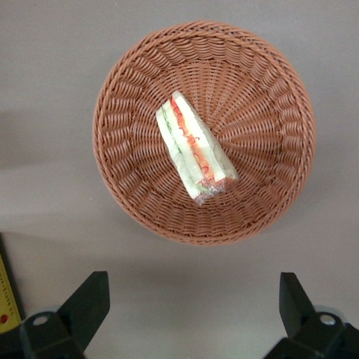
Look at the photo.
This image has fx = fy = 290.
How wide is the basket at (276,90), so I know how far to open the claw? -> ~0.287 m.
